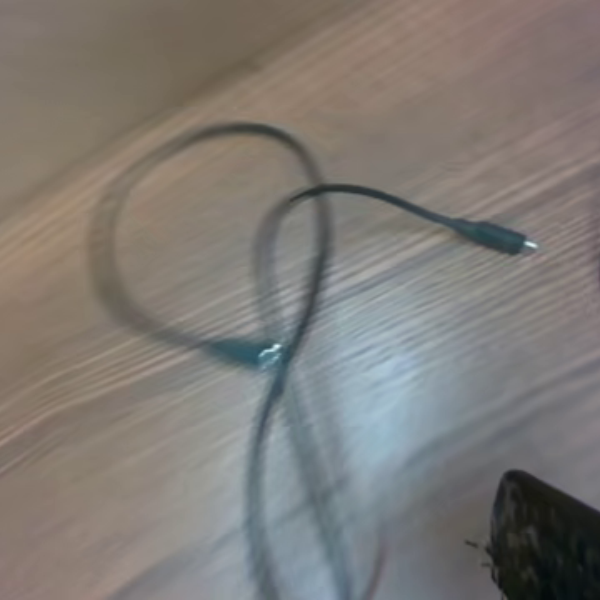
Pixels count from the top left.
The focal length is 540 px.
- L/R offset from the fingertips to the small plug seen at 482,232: 13.2cm right.
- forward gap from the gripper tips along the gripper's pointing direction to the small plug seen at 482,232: 20.5cm.
